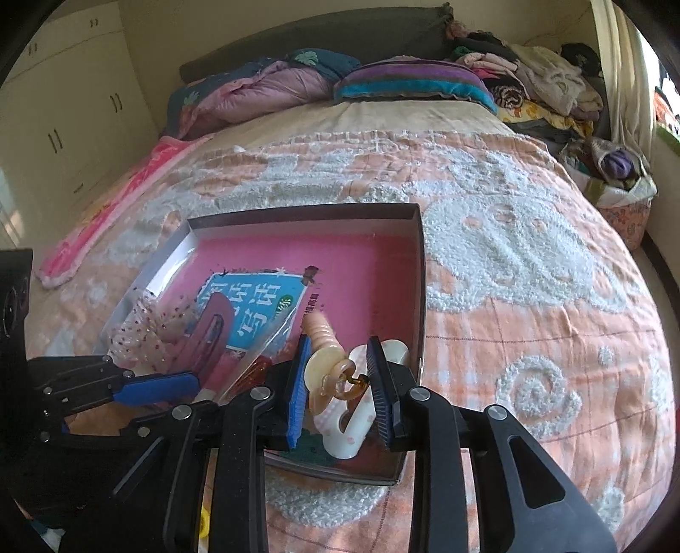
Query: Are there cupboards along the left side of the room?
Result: Yes, there are white cupboards on the left.
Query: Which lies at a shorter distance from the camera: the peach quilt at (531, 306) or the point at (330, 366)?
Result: The point at (330, 366).
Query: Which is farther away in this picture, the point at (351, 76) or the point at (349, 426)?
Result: The point at (351, 76).
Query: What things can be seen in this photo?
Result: A bed with a patterned cover, bedding, a pile of clothes, white cupboards, a curtain, and an open box of small items in front of a black and blue gripper.
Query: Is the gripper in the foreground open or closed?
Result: Partly open
